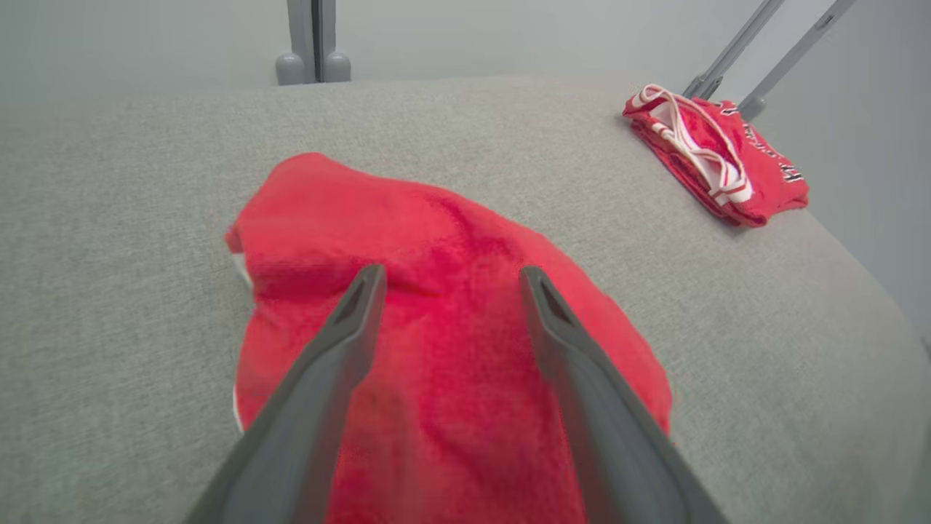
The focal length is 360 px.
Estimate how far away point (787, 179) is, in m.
0.36
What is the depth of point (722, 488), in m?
0.18
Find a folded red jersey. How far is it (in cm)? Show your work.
Position in the image: (716, 156)
Opposite edges: (650, 84), (776, 214)
Apparent span = √((776 − 650)² + (214 − 84)²) = 181 px
Physical span ≈ 16.5 cm
Distance = focal length × physical span ÷ apparent span = 360 × 16.5 ÷ 181 = 32.8 cm
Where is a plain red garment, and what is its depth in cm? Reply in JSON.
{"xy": [451, 217], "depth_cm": 13.1}
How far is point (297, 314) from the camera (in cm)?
12.6
